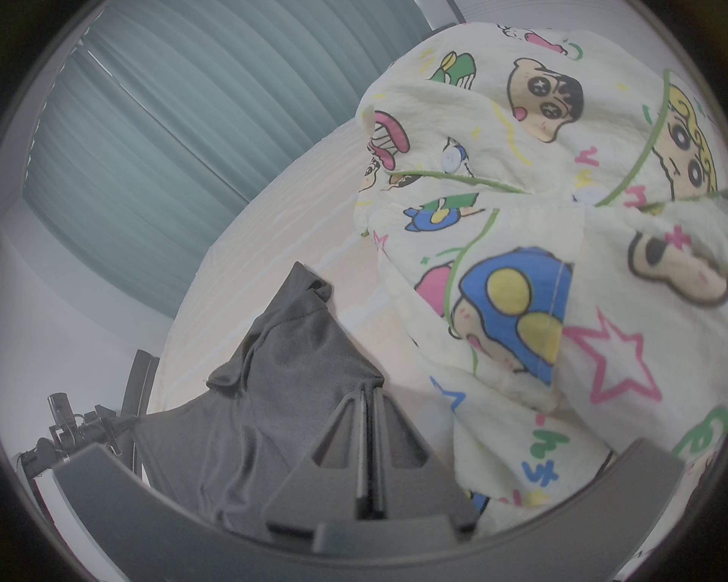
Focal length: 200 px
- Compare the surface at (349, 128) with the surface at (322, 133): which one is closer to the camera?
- the surface at (349, 128)
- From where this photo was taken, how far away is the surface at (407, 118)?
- 3.8 in
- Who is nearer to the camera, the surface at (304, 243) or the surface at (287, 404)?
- the surface at (287, 404)
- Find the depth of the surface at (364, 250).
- 6.0 in
